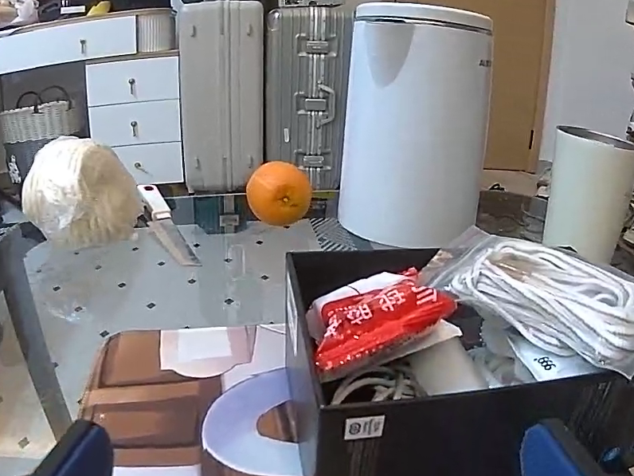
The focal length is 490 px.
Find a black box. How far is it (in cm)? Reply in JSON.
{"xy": [403, 462], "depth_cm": 16.7}
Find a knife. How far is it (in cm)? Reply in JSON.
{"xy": [160, 214], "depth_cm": 49.1}
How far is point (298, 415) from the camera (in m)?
0.222
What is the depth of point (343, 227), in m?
0.495
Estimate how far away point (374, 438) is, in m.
0.159
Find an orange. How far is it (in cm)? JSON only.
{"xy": [279, 191], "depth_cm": 45.2}
